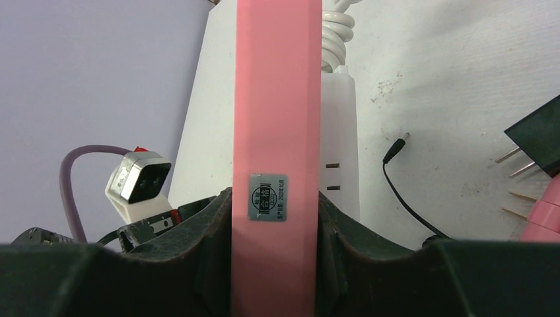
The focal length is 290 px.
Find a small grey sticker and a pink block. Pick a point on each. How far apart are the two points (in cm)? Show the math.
Small grey sticker: pixel (267, 184), depth ≈ 9.7 cm
Pink block: pixel (277, 115), depth ≈ 9.6 cm
Offset across the image ≈ 2.3 cm
Depth offset = 9.7 − 9.6 = 0.1 cm
Total distance = √(offset across the image² + depth offset²) = √(2.3² + 0.1²) = 2.3 cm
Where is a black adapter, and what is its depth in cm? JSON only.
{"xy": [533, 133], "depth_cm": 17.0}
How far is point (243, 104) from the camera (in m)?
0.096
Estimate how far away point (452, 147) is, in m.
0.227
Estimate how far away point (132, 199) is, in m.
0.258
